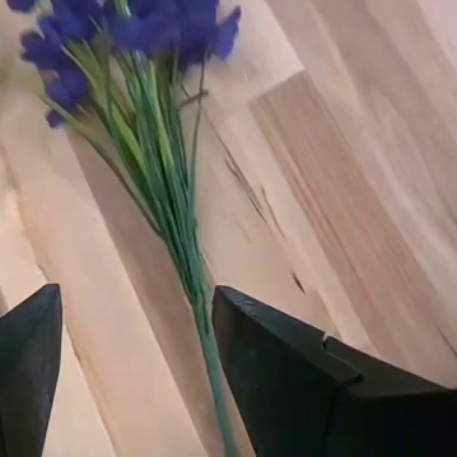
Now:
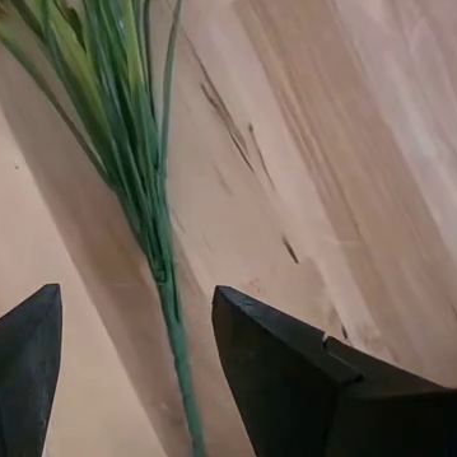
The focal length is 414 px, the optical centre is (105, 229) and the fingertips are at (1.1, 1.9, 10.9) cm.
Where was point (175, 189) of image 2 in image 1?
[207, 238]
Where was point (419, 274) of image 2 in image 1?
[409, 306]
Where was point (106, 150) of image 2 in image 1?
[153, 208]
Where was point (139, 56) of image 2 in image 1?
[174, 142]
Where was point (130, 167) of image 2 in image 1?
[169, 218]
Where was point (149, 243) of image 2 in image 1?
[183, 273]
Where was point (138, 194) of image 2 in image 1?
[174, 236]
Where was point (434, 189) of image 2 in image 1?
[416, 236]
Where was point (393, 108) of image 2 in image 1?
[376, 175]
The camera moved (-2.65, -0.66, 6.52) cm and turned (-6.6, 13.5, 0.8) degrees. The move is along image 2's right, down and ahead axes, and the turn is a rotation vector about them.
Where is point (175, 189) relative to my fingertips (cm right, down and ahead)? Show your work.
Same point in image 1: (207, 238)
Lens distortion: small
With the camera's turn undone = (207, 238) rotated by (6.6, -13.5, -0.8) degrees = (107, 190)
Parallax in x = 107 - 175 = -68 px
Pixels from centre = 107 - 105 = 2 px
Depth = (focal length * move right - pixels from centre * move ahead) / parallax = (414 * (-2.65) - 2 * 6.52) / (-68) = (-1097.1 - 13.04) / (-68) = -1110.14 / (-68) = 16.3 cm
Right of the camera = (x - centre x) * depth / focal length = (175 - 105) * 16.3 / 414 = 2.8 cm
Down from the camera = (y - centre y) * depth / focal length = (189 - 229) * 16.3 / 414 = -1.6 cm
From the fingertips = (right, down, depth) - fingertips = (2.8, -1.6, 16.3) - (1.1, 1.9, 10.9) = (1.7, -3.5, 5.4) cm
Between the fingers? no
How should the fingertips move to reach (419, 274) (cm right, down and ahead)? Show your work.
Same point in image 1: (409, 306)
Lens distortion: small
With the camera's turn undone = (409, 306) rotated by (6.6, -13.5, -0.8) degrees = (277, 248)
Parallax in x = 277 - 419 = -142 px
Pixels from centre = 277 - 105 = 172 px
Depth = (focal length * move right - pixels from centre * move ahead) / parallax = (414 * (-2.65) - 172 * 6.52) / (-142) = (-1097.1 - 1121.44) / (-142) = -2218.54 / (-142) = 15.6 cm
Right of the camera ~ 12.0 cm
Down from the camera ~ 1.7 cm
From the fingertips = (right, down, depth) - fingertips = (12.0, 1.7, 15.6) - (1.1, 1.9, 10.9) = (10.9, -0.2, 4.7) cm
Between the fingers? no
